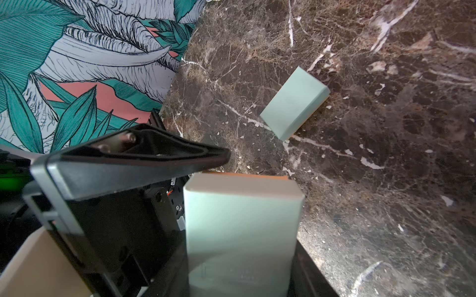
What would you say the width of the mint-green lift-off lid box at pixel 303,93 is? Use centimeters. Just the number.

5.4

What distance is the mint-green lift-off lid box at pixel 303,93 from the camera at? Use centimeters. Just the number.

21.3

